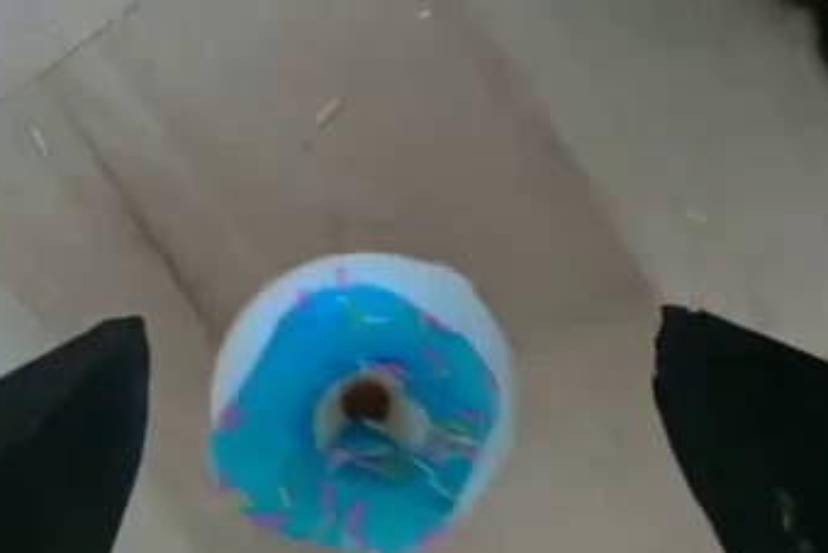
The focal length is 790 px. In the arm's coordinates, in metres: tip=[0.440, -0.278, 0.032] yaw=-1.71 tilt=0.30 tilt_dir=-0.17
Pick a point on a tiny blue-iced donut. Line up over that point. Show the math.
Tiny blue-iced donut: at (361, 405)
Spot straight below the gripper: (387, 309)
Offset right in the image ≈ -0.004 m
Offset up in the image ≈ -0.017 m
Image right, in the arm's axes = (cos(yaw), sin(yaw)) = (cos(-1.71), sin(-1.71)) = (-0.139, -0.990)
Image up, in the arm's axes = (-sin(yaw), cos(yaw)) = (0.990, -0.139)
Move = offset right * image right + offset up * image up = -0.004 * (-0.139, -0.990) + (-0.017) * (0.990, -0.139) = (-0.016, 0.006) m
Target = tip + move = (0.440, -0.278) + (-0.016, 0.006) = (0.424, -0.272) m
Distance to move = sqrt((-0.016)^2 + 0.006^2) = 0.017 m
Lined up to begin with (within 0.02 m)? 0.017 < 0.02, so yes
